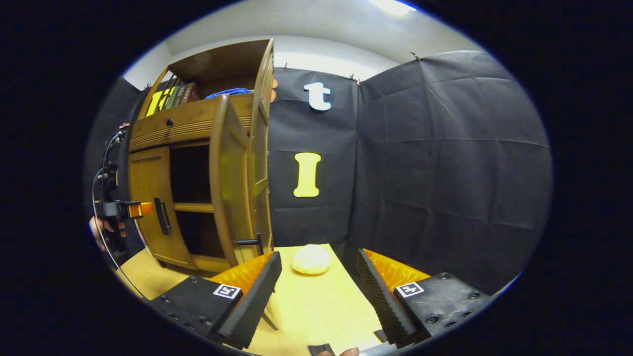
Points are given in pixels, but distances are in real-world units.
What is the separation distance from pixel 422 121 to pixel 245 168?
2.682 ft

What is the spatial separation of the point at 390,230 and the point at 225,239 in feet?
3.012

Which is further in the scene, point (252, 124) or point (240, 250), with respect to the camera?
point (252, 124)

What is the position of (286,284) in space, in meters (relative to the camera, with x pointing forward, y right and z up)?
(0.518, -0.130, -0.480)

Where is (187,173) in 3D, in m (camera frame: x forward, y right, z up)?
(0.631, -0.690, 0.052)

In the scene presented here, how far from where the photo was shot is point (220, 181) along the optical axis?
137 millimetres

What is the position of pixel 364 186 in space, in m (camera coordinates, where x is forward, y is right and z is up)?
(1.067, 0.324, -0.037)

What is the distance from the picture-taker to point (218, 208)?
13.8cm

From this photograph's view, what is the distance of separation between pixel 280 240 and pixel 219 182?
1.009 m

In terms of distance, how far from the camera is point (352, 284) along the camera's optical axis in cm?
51.1

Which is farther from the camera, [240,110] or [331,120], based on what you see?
[331,120]

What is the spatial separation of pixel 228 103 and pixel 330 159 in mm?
966

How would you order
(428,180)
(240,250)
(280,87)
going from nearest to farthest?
(240,250), (428,180), (280,87)

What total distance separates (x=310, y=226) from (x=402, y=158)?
30.70 inches

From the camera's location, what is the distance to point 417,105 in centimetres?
63.2

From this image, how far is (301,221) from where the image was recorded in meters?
1.052

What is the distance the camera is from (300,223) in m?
1.050

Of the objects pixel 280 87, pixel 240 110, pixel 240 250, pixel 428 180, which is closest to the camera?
pixel 240 250

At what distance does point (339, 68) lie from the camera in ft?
3.459

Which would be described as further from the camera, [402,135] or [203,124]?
[402,135]

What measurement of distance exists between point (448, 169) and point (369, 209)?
607 mm

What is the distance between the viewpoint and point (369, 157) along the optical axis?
1.020 m

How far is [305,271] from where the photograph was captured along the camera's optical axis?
57.6 centimetres
